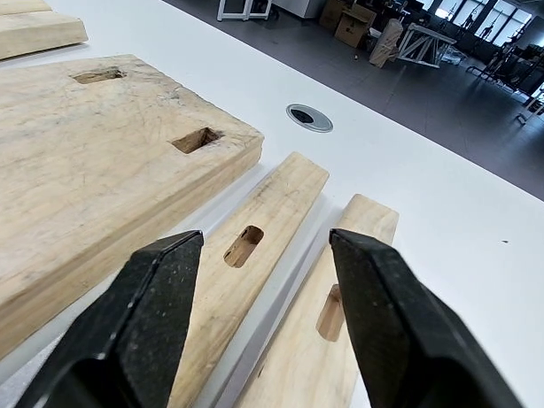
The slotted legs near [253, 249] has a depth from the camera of 14.3 centimetres.
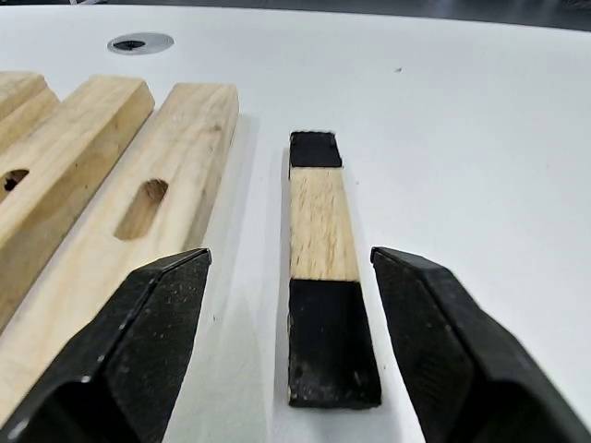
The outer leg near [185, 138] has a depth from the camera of 13.0 centimetres.
